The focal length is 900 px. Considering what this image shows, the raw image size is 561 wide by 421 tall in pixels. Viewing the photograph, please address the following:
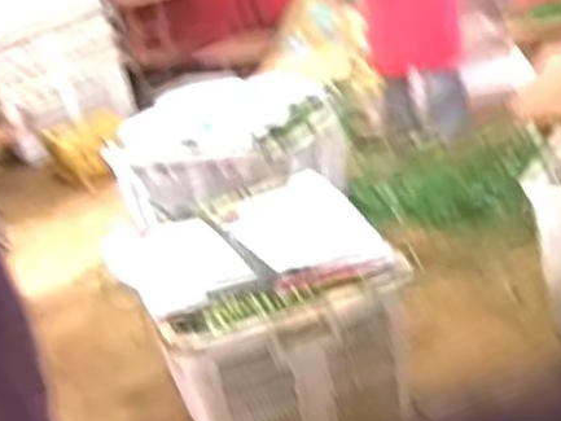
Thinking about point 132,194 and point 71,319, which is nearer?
point 71,319

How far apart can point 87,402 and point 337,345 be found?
84.9 centimetres

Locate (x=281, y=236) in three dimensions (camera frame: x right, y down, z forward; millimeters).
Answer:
(3, 51, 1797)

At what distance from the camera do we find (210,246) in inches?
71.88

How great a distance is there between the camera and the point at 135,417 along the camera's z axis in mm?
1943

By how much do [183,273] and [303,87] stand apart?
1198 millimetres

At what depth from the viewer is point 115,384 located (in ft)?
7.376

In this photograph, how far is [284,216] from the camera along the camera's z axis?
1.883m

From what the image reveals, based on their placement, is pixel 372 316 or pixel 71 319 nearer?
pixel 372 316

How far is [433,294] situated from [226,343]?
38.55 inches

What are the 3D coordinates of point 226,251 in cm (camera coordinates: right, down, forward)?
(-10.7, 8.1, 178.4)

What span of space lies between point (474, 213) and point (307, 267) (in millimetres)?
1201

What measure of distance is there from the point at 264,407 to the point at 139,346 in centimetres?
79.5

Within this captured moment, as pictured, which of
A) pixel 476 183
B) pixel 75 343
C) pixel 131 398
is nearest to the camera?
pixel 131 398

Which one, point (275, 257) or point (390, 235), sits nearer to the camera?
point (275, 257)

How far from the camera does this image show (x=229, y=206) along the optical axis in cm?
200.5

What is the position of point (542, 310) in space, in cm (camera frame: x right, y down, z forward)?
(65.5, 24.8, 225.3)

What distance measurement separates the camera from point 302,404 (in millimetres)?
1633

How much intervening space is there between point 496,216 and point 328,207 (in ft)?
3.054

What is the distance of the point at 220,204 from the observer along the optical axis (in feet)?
6.721

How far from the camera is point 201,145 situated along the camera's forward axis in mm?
2678

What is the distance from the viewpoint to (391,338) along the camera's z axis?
1640 mm

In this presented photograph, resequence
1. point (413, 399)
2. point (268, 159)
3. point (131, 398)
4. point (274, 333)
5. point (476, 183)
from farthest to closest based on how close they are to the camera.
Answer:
point (476, 183) → point (268, 159) → point (131, 398) → point (413, 399) → point (274, 333)
